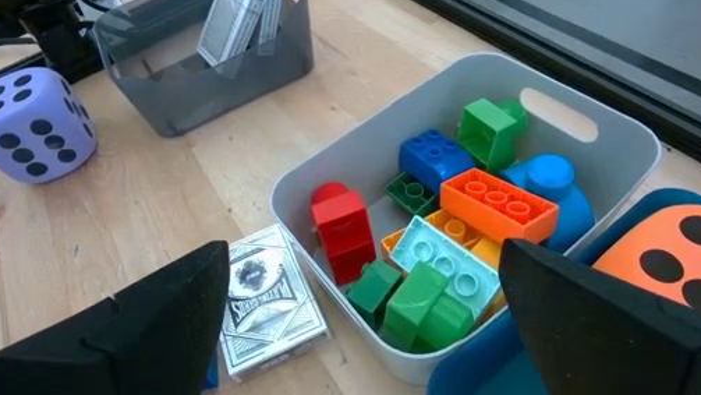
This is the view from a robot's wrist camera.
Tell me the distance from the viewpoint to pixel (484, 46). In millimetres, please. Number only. 445
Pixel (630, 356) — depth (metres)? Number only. 0.07
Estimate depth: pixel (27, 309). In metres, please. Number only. 0.33
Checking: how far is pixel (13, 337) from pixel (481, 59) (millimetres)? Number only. 399
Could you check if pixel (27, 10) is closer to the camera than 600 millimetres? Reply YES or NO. YES
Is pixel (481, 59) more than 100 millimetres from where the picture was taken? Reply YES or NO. YES
